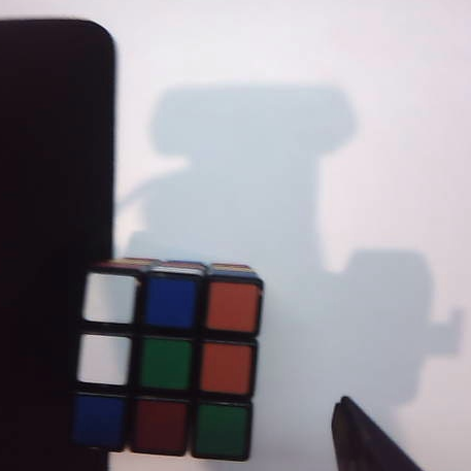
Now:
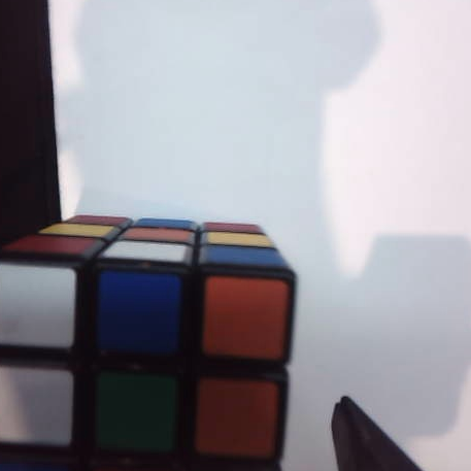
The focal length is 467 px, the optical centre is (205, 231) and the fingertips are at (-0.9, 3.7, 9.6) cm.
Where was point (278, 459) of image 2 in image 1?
[251, 397]
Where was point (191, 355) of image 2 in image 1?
[199, 328]
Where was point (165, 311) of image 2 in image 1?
[185, 302]
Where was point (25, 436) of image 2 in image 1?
[99, 378]
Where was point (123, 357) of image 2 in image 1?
[160, 329]
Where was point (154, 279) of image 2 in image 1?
[180, 283]
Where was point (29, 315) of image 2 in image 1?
[107, 304]
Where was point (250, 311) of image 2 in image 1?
[236, 303]
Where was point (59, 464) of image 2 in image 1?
[117, 397]
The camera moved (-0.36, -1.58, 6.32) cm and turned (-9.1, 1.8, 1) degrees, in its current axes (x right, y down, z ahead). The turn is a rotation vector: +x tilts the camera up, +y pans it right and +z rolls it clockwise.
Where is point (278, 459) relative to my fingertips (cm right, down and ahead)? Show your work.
Match in image 1: (251, 397)
Lens distortion: small
With the camera's turn undone = (251, 397) rotated by (9.1, -1.8, -1) degrees = (237, 316)
Disparity in y = 316 - 459 = -143 px
Pixels from centre = 316 - 231 = 85 px
Depth = (focal length * move down - pixels from centre * move ahead) / disparity = (467 * (-1.58) - 85 * 6.32) / (-143) = (-737.86 - 537.2) / (-143) = -1275.06 / (-143) = 8.9 cm
Right of the camera = (x - centre x) * depth / focal length = (278 - 205) * 8.9 / 467 = 1.4 cm
Down from the camera = (y - centre y) * depth / focal length = (459 - 231) * 8.9 / 467 = 4.3 cm
Offset = (right, down, depth) - fingertips = (1.4, 4.3, 8.9) - (-0.9, 3.7, 9.6) = (2.3, 0.6, -0.7) cm
If I closed now, would that point be between the fingertips? maybe
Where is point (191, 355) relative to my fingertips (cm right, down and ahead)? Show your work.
Match in image 1: (199, 328)
Lens distortion: small
With the camera's turn undone = (199, 328) rotated by (9.1, -1.8, -1) degrees = (186, 253)
Disparity in y = 253 - 355 = -102 px
Pixels from centre = 253 - 231 = 22 px
Depth = (focal length * move down - pixels from centre * move ahead) / disparity = (467 * (-1.58) - 22 * 6.32) / (-102) = (-737.86 - 139.04) / (-102) = -876.9 / (-102) = 8.6 cm
Right of the camera = (x - centre x) * depth / focal length = (191 - 205) * 8.6 / 467 = -0.3 cm
Down from the camera = (y - centre y) * depth / focal length = (355 - 231) * 8.6 / 467 = 2.3 cm
Offset = (right, down, depth) - fingertips = (-0.3, 2.3, 8.6) - (-0.9, 3.7, 9.6) = (0.6, -1.4, -1.0) cm
If I closed now, would that point be between the fingertips? maybe
